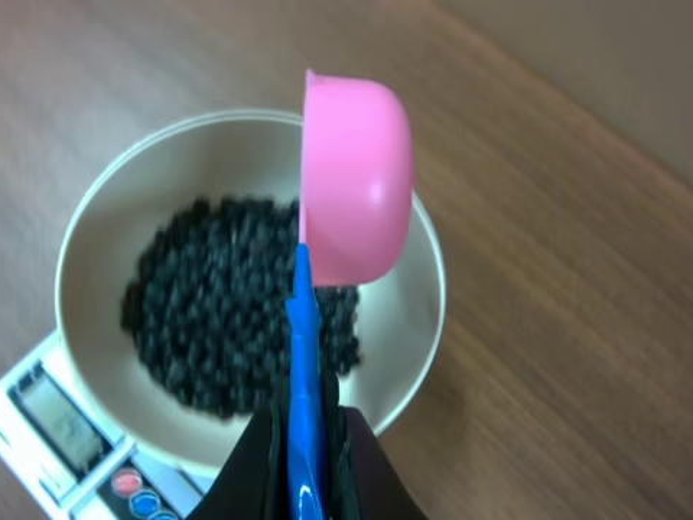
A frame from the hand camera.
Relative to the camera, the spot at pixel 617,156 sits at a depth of 398 millimetres.
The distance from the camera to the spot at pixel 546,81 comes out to 417 millimetres.
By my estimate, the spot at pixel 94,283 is 208 millimetres from the camera.
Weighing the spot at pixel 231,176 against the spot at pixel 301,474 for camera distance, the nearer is the spot at pixel 301,474.
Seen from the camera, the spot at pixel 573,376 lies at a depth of 321 millimetres.
